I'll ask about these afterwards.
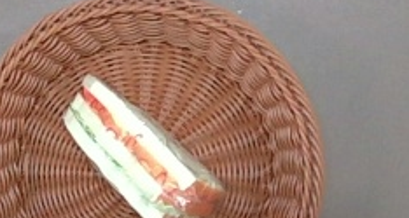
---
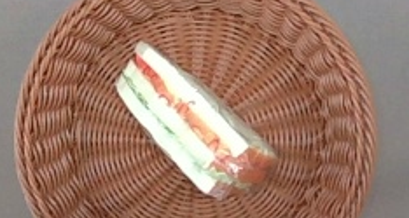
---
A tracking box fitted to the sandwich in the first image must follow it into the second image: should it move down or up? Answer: up
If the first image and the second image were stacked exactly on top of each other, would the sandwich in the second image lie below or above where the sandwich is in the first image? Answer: above
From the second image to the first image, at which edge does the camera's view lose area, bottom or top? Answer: bottom
